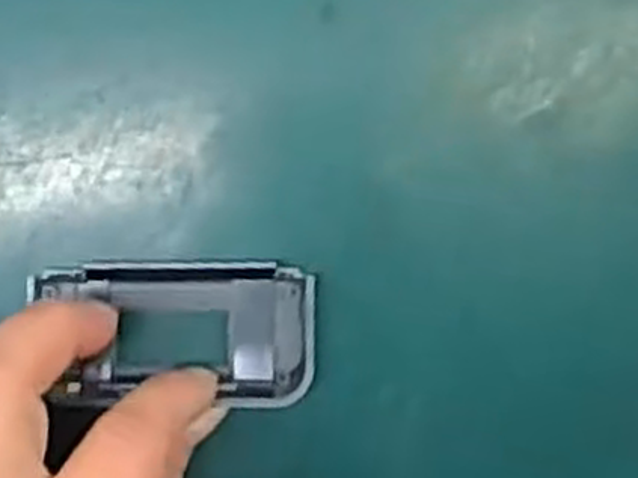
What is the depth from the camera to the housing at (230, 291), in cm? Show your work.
Opposite edges: (27, 299), (316, 299)
Actual size parallel to the image plane ~ 7.8 cm
Apparent size = 316 - 27 = 289 px
Focal length ~ 1200 px
Distance = focal length * actual size / apparent size = 1200 * 7.8 / 289 = 32.4 cm
